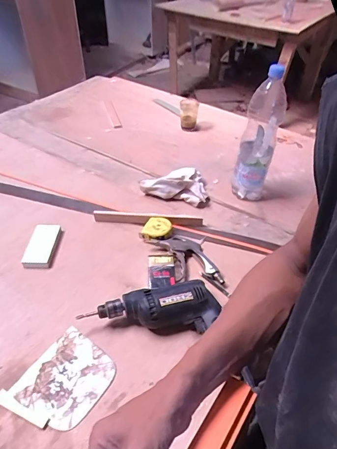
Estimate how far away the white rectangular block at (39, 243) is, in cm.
79.8
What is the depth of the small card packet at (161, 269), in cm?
73.6
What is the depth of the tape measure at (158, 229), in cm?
83.2
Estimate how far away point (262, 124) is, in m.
0.82
